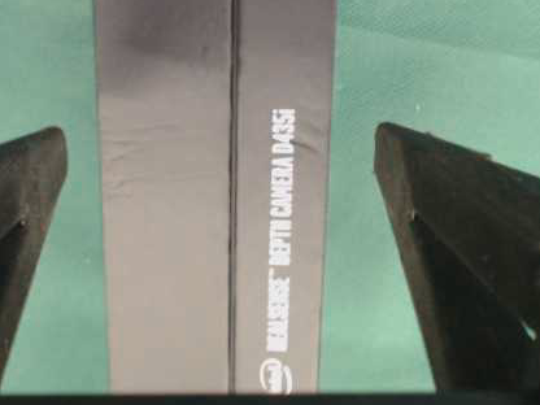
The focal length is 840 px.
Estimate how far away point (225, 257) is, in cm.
19.1
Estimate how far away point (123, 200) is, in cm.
19.0
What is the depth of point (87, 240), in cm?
29.6
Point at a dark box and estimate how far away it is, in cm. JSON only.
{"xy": [216, 113], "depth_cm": 18.1}
